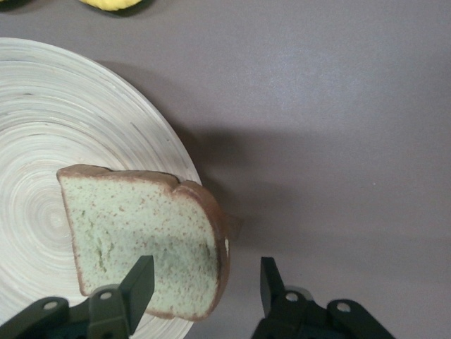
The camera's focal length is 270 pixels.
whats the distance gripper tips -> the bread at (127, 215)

about 7.7 centimetres

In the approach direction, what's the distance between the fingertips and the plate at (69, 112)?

about 6.1 centimetres

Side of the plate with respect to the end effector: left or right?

left

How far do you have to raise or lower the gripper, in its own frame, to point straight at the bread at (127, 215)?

2.3 centimetres up

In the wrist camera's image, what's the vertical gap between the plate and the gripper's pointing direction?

9.9 centimetres up

